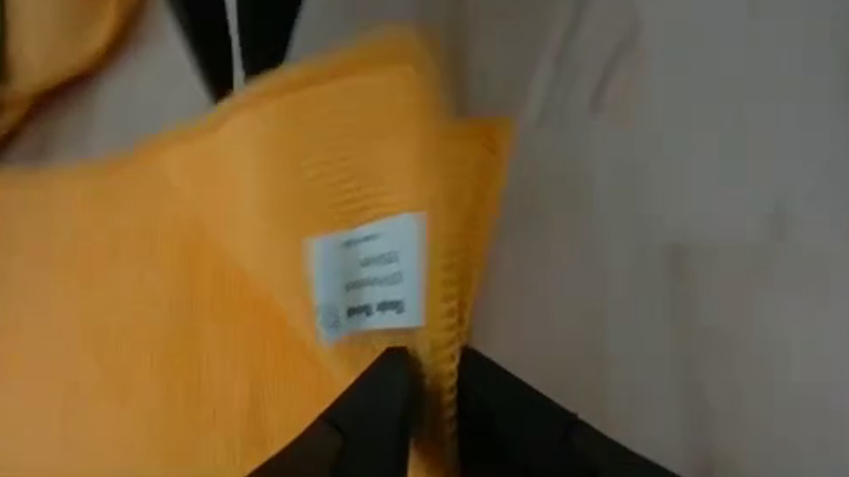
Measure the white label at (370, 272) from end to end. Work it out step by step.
Real size ≈ 2.1 cm
Edges: (363, 226), (380, 329)
Apparent size = √((380 - 363)² + (329 - 226)²) = 104 px
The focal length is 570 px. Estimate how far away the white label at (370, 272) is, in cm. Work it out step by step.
Distance from the camera = focal length · real size / apparent size = 570 · 2.1 / 104 = 11.5 cm
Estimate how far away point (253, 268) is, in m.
0.139
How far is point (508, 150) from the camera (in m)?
0.144
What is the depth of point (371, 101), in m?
0.117
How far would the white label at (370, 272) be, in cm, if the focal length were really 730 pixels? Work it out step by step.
Distance from the camera = focal length · real size / apparent size = 730 · 2.1 / 104 = 14.7 cm
